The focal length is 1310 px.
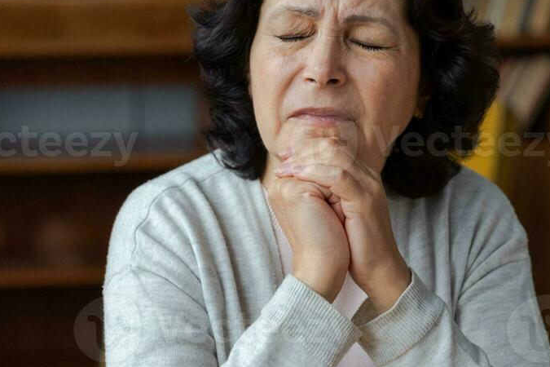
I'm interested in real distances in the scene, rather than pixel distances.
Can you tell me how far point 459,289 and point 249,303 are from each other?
0.82 ft

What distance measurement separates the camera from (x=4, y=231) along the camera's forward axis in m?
4.00

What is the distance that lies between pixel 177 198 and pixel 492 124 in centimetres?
174

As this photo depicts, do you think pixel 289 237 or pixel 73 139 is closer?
pixel 289 237

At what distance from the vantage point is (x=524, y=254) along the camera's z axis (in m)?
1.57

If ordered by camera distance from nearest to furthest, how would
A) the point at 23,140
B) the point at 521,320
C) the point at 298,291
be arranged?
1. the point at 298,291
2. the point at 521,320
3. the point at 23,140

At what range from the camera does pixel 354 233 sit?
4.20 feet

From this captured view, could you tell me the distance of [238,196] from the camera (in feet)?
4.93

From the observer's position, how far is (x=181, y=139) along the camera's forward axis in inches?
161

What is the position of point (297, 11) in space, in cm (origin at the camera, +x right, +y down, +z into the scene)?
(2, -18, 141)

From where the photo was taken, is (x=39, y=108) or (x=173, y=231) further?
(x=39, y=108)

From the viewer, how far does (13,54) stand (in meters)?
3.55

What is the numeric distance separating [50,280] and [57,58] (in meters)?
0.74

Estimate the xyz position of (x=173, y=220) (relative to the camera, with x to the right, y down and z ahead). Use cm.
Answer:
(-11, 4, 144)

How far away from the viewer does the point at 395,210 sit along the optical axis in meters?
1.55

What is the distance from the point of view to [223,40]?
5.01ft

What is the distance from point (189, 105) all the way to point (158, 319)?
2814 mm

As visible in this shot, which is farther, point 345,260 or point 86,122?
point 86,122

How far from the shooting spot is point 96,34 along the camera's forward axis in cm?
364

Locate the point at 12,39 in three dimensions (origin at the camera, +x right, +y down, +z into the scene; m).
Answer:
(-0.72, -0.40, 3.56)

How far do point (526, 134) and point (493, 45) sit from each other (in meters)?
2.61

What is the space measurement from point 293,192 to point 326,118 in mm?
111

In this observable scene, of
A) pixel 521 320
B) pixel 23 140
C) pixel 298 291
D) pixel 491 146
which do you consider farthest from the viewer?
pixel 23 140
